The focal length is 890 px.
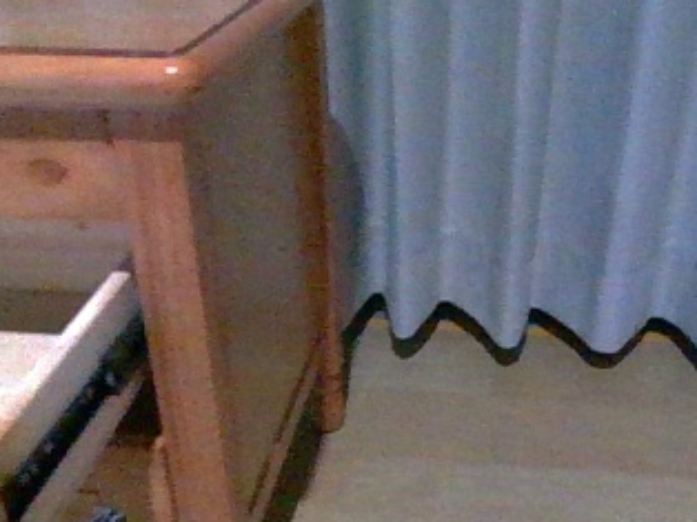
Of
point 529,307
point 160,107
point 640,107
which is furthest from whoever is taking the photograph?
point 529,307

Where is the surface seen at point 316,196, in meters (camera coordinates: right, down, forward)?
(-0.029, -0.059, 0.838)

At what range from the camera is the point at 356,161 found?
102.9cm

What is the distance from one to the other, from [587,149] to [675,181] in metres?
0.108

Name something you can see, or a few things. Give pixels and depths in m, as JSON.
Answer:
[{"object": "nightstand", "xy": [216, 245], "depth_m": 0.529}]

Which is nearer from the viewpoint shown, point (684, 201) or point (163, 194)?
point (163, 194)

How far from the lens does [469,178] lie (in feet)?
3.306

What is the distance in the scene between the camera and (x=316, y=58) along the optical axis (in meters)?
0.792

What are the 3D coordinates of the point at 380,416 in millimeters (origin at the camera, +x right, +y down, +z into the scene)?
(38, 180, 1014)

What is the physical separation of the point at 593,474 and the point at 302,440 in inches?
12.59

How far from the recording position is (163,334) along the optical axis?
51.4 cm

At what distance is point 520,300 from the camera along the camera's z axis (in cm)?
106.0

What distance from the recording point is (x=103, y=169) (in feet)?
1.590

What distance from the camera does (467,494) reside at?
2.916 ft

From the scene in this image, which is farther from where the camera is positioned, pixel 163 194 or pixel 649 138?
pixel 649 138

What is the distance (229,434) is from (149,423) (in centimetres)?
5.1

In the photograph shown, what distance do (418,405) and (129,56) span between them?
66.0cm

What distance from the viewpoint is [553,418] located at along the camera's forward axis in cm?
100.0
